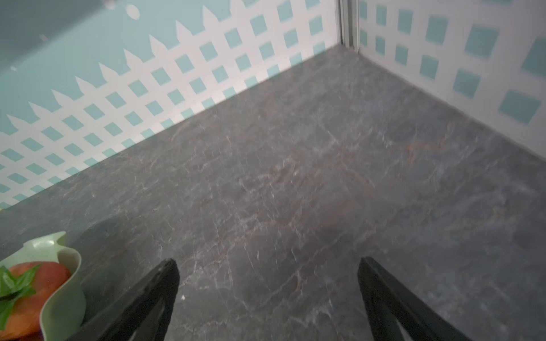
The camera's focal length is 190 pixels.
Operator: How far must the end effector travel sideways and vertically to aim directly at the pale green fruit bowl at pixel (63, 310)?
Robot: Move 0.185 m to the left and 0.104 m down to align with the pale green fruit bowl at pixel (63, 310).
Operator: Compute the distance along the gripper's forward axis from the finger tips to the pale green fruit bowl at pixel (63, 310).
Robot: Approx. 0.039 m.
